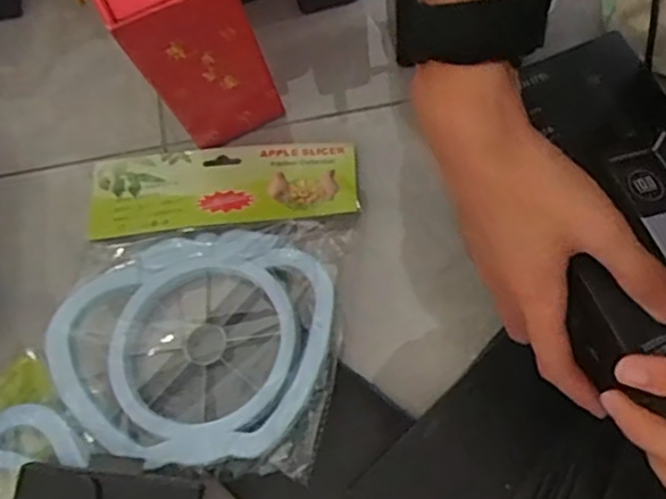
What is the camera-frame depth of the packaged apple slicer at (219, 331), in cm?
43.1
